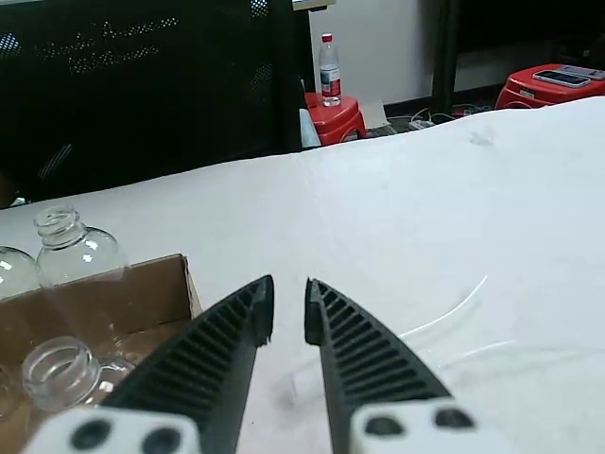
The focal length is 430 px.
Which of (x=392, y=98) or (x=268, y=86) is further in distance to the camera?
(x=392, y=98)

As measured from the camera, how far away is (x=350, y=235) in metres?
0.34

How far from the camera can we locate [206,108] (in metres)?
0.56

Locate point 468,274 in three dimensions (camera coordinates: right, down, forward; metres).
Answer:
(0.108, 0.032, 0.292)

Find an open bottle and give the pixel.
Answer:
[59,371]

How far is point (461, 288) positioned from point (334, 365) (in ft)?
0.69

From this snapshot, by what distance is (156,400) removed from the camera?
0.08 meters

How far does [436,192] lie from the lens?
376 mm

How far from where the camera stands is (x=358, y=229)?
0.35 m

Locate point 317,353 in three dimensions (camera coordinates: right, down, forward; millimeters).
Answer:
(4, 75, 254)

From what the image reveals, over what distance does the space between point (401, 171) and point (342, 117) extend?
3.239 feet

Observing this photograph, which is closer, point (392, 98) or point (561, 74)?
point (561, 74)

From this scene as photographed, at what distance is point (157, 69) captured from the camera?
1.636 feet

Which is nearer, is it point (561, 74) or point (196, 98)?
point (196, 98)

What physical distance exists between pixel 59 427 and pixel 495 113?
51.2 cm

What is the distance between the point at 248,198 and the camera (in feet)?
1.33

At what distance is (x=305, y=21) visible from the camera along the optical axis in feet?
4.86

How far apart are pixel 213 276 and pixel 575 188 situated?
0.30 m
